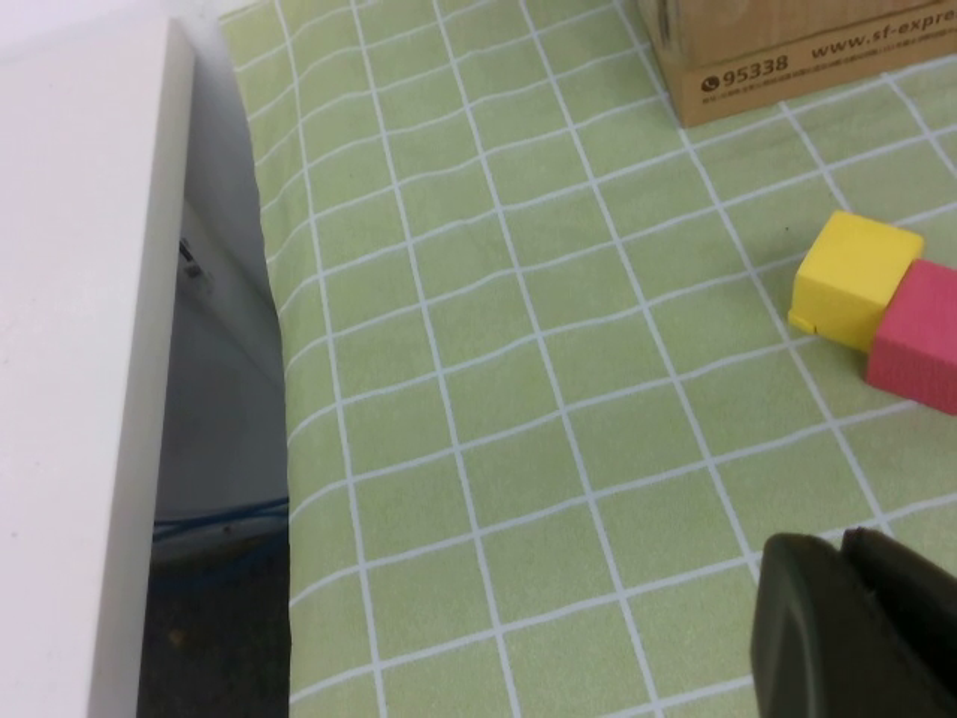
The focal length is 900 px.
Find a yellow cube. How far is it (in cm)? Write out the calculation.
Pixel: (853, 269)
Opposite edges: (820, 334), (880, 222)
Span in pixels = sqrt((880 - 820)^2 + (334 - 222)^2) = 127 px
True span ≈ 4.8 cm
Depth = focal length * true span / span in pixels = 900 * 4.8 / 127 = 34.0 cm
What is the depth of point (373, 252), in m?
0.45
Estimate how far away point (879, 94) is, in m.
0.43
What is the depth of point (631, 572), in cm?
33.6
